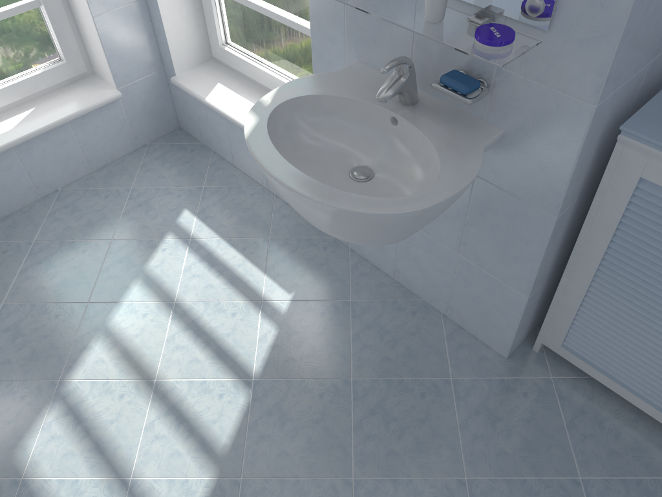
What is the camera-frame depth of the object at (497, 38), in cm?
121.5
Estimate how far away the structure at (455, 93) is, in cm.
141.4
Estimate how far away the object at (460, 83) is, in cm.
139.7
